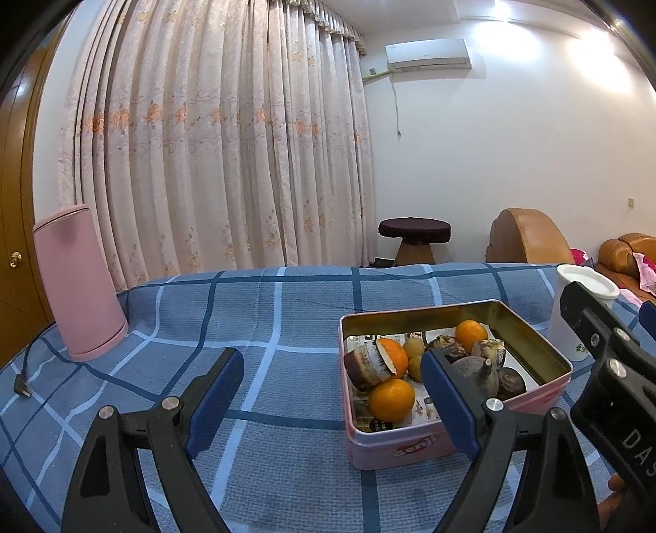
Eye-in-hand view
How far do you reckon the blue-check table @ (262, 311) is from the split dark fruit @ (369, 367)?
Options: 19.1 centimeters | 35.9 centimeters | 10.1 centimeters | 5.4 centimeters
19.1 centimeters
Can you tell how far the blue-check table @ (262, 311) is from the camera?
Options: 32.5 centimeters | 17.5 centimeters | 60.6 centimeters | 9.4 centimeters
32.5 centimeters
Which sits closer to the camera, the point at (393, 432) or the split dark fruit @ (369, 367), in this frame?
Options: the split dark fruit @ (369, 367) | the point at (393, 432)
the point at (393, 432)
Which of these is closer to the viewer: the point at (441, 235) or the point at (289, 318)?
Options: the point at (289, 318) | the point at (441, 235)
the point at (289, 318)
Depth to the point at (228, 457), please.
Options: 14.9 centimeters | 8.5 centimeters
14.9 centimeters
